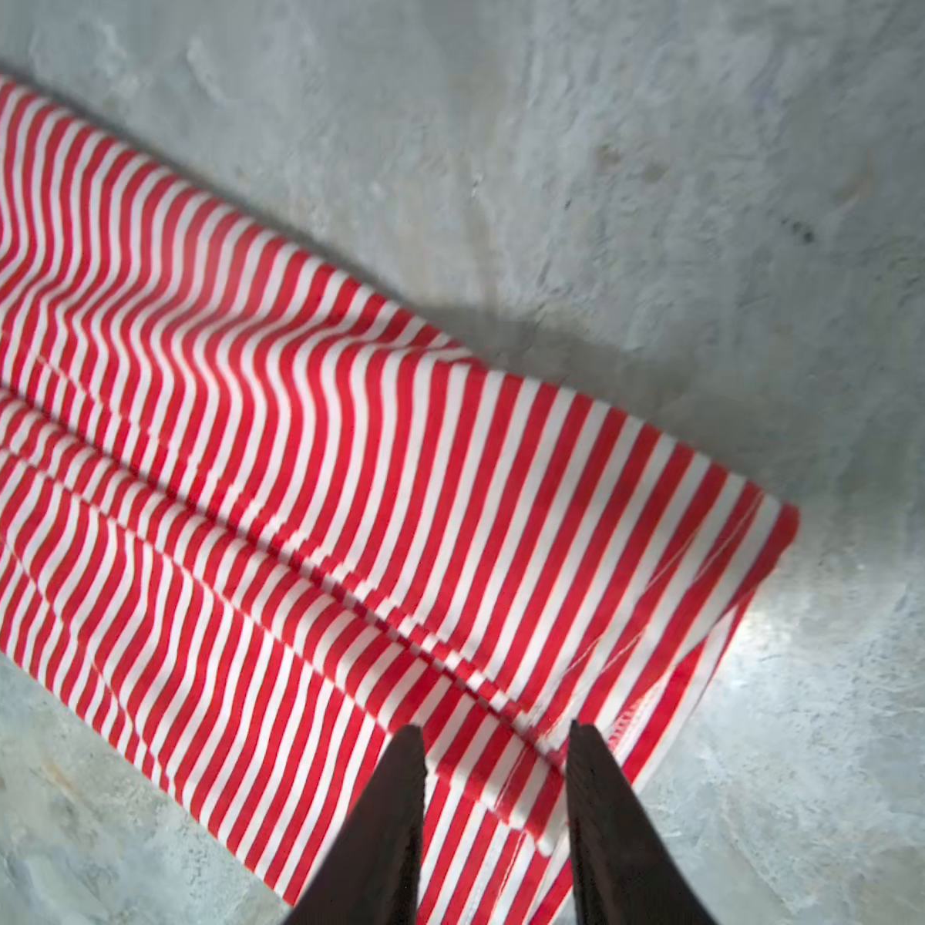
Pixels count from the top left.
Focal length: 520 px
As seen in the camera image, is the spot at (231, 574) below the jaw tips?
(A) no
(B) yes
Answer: A
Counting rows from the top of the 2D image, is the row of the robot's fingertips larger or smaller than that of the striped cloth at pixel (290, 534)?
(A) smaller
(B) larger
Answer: B
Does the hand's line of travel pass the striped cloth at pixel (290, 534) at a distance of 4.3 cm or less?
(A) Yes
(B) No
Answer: B
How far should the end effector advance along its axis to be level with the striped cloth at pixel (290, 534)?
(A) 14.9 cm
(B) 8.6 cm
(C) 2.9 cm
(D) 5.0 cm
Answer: B
